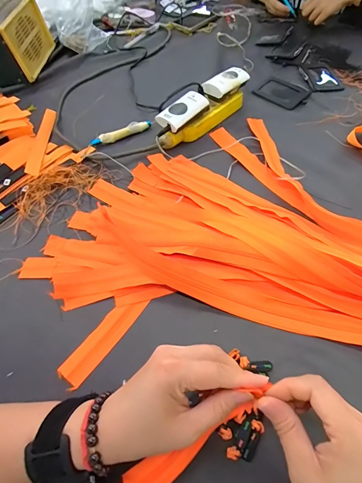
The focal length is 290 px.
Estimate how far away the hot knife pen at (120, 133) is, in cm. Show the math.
Edge pixels: (90, 144), (150, 122)
Actual size across the line of sight ~ 12.9 cm
Size in the image = sqrt((150 - 90)**2 + (144 - 122)**2) = 64 px
Distance = focal length * actual size / size in the image = 290 * 12.9 / 64 = 58.5 cm
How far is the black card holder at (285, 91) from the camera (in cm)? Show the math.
Edge pixels: (252, 91), (311, 93)
Actual size across the line of sight ~ 13.0 cm
Size in the image = sqrt((311 - 252)**2 + (93 - 91)**2) = 59 px
Distance = focal length * actual size / size in the image = 290 * 13.0 / 59 = 63.9 cm
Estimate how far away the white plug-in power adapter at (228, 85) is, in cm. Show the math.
Edge pixels: (206, 94), (245, 71)
Actual size across the line of sight ~ 9.2 cm
Size in the image = sqrt((245 - 206)**2 + (94 - 71)**2) = 45 px
Distance = focal length * actual size / size in the image = 290 * 9.2 / 45 = 59.3 cm
